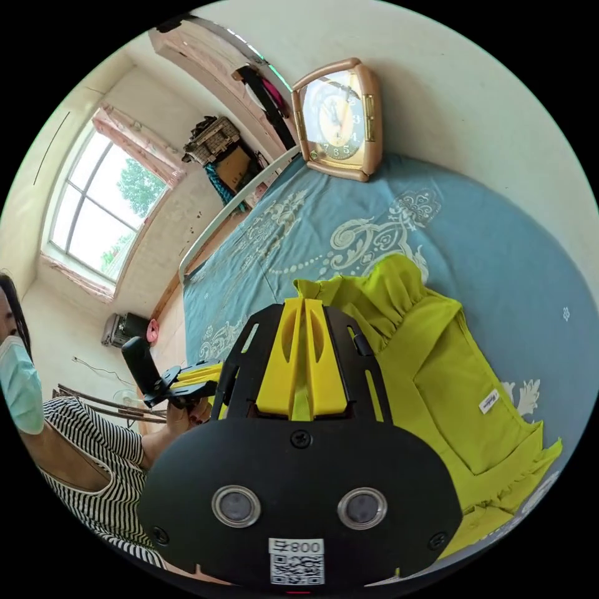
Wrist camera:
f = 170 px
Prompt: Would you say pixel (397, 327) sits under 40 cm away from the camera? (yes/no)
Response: Yes.

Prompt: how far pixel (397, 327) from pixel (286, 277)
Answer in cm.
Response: 31.5 cm.

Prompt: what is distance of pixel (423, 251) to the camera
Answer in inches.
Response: 11.5 in.

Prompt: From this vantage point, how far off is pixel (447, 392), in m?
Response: 0.190 m.

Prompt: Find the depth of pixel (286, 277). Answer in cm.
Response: 47.5 cm.

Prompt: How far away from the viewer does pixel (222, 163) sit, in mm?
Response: 1511 mm.

